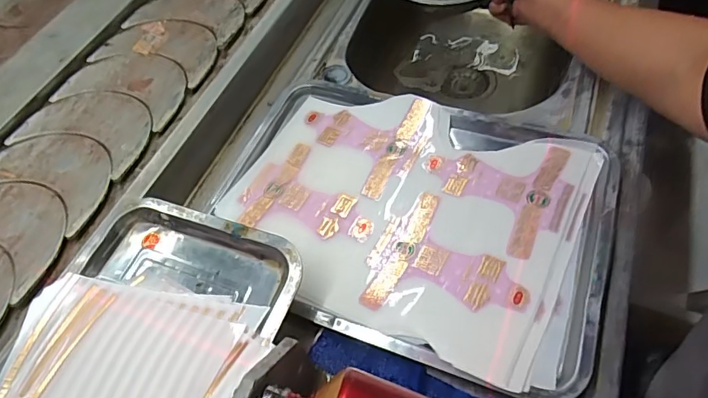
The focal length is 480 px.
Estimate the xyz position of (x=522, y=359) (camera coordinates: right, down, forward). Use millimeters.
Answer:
(135, 129, 386)

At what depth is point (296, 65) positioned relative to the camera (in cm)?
71.1

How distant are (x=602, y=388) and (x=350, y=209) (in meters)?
0.268

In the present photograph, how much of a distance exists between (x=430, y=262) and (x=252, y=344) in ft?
0.601

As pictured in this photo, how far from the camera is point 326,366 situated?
412mm

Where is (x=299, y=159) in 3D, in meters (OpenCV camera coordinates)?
(-0.062, -0.044, 0.536)

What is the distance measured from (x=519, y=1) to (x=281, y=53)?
32.9cm

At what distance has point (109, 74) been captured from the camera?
63.0 cm

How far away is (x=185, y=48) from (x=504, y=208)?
46.2 cm

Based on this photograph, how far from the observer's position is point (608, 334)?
40.4cm

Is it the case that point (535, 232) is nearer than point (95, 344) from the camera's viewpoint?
No

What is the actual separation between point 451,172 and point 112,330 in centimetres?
35.6

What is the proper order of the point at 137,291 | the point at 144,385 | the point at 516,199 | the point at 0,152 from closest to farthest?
the point at 144,385 → the point at 137,291 → the point at 516,199 → the point at 0,152

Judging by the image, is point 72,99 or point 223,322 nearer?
point 223,322

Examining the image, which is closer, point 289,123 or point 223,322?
point 223,322

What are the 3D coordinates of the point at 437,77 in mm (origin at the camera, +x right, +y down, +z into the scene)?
(136, -198, 784)

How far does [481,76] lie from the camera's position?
81.1cm

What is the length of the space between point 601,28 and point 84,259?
56.5 centimetres

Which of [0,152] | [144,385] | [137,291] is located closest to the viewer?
[144,385]

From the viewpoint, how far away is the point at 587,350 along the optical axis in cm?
38.1

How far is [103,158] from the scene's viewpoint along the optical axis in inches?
21.32

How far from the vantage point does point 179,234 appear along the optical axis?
44.2 cm

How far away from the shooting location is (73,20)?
2.343 feet
